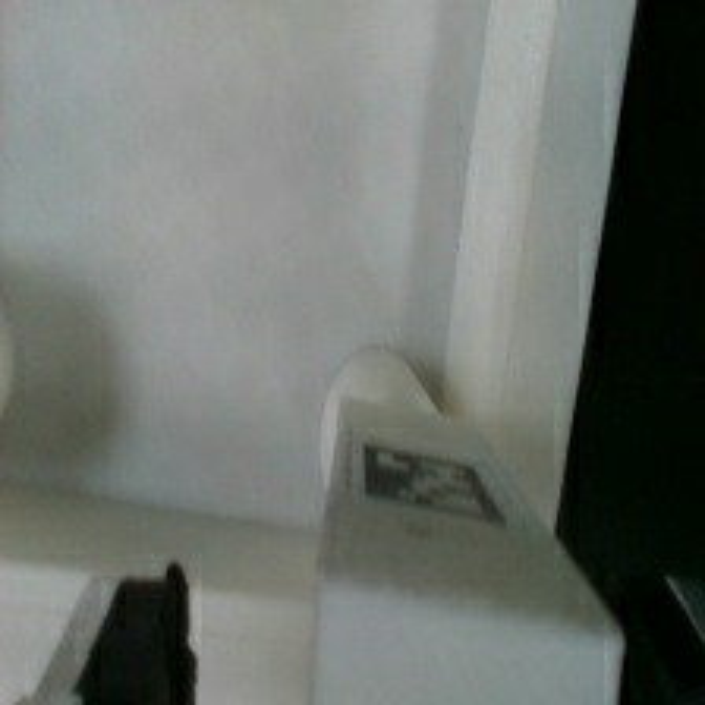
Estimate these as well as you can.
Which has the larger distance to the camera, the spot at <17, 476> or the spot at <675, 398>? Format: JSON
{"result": "spot at <675, 398>"}

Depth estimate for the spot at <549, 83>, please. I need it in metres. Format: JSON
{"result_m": 0.121}

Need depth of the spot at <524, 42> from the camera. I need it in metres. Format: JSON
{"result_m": 0.122}

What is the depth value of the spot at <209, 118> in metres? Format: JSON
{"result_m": 0.132}

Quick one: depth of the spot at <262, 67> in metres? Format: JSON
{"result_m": 0.133}

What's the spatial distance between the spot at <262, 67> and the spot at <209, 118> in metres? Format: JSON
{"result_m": 0.016}

